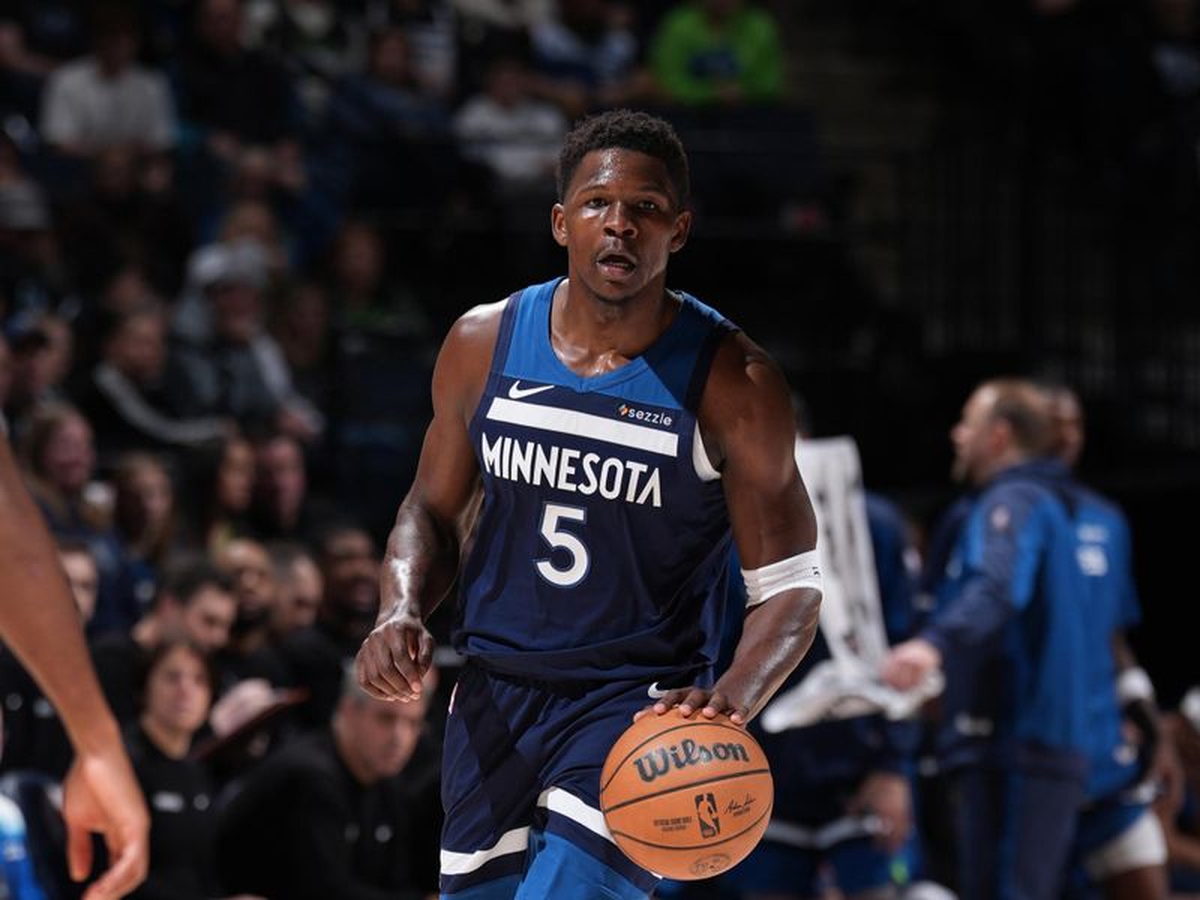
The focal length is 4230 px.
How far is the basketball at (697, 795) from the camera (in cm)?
739.5
